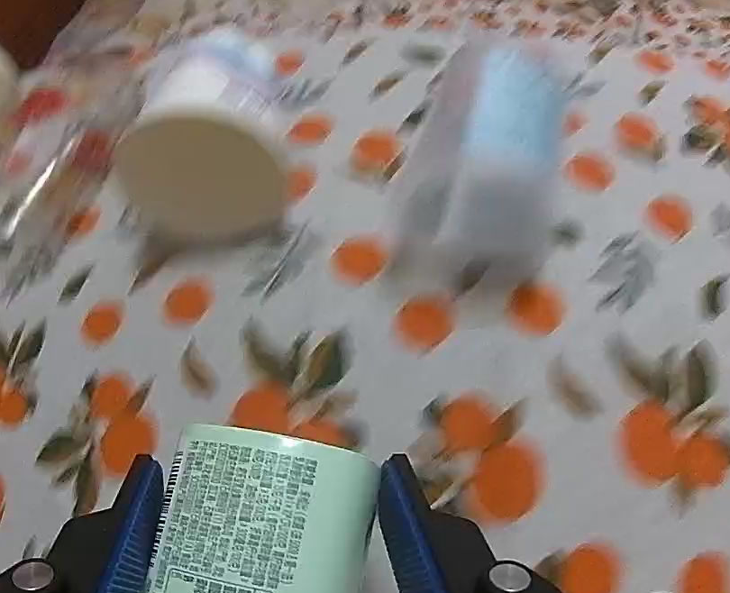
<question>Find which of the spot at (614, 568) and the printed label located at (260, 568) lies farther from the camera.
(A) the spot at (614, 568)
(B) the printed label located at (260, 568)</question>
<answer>(A) the spot at (614, 568)</answer>
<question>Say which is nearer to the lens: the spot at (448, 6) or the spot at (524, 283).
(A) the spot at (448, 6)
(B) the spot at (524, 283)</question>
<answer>(B) the spot at (524, 283)</answer>
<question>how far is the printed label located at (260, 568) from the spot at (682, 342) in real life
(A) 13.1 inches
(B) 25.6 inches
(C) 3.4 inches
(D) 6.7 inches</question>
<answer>(D) 6.7 inches</answer>
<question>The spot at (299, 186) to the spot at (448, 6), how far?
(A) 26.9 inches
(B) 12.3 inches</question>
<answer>(A) 26.9 inches</answer>
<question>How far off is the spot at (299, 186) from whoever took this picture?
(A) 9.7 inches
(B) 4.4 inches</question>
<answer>(A) 9.7 inches</answer>
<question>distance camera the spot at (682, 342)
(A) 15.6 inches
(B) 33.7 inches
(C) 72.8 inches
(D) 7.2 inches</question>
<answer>(D) 7.2 inches</answer>
